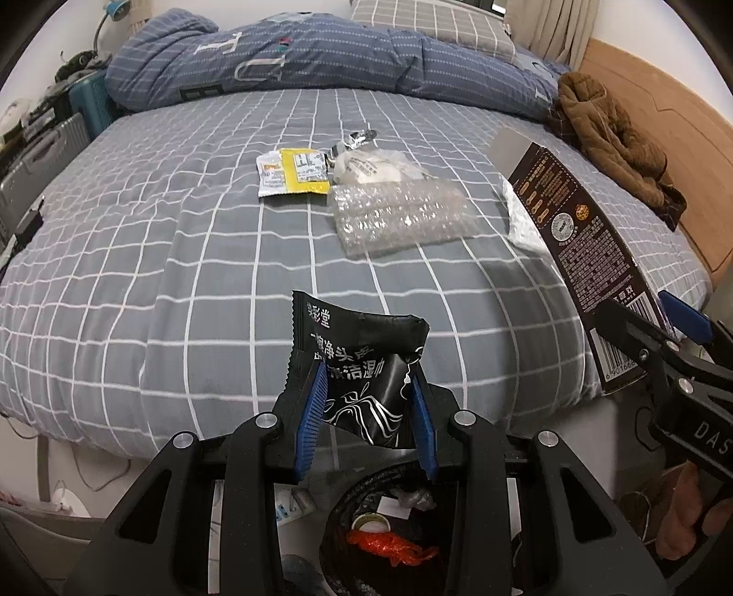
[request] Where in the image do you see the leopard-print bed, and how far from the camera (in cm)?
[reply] No leopard-print bed in this image.
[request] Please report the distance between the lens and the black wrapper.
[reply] About 11.1 centimeters.
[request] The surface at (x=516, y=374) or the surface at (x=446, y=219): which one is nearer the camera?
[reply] The surface at (x=516, y=374).
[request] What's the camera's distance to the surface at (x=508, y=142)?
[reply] About 15.9 centimeters.
